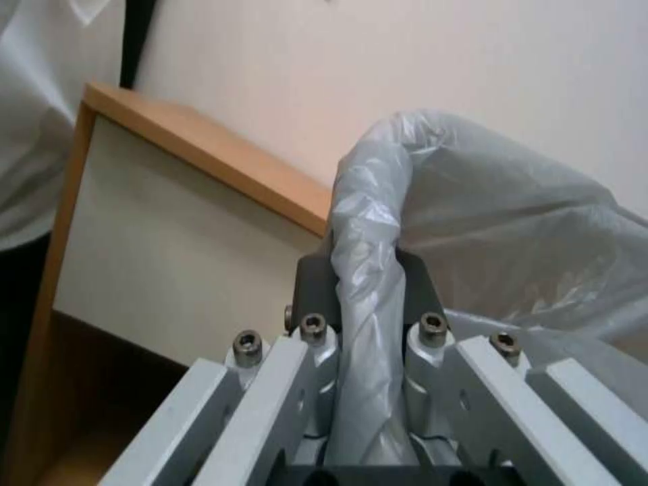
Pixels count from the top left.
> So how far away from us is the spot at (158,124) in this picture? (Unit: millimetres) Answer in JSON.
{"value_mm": 273}
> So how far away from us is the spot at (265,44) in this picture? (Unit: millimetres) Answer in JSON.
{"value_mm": 585}
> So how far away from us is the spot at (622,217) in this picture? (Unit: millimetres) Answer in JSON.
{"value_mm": 151}
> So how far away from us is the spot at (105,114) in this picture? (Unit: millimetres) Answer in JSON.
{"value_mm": 269}
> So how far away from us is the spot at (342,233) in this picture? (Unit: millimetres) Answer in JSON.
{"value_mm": 114}
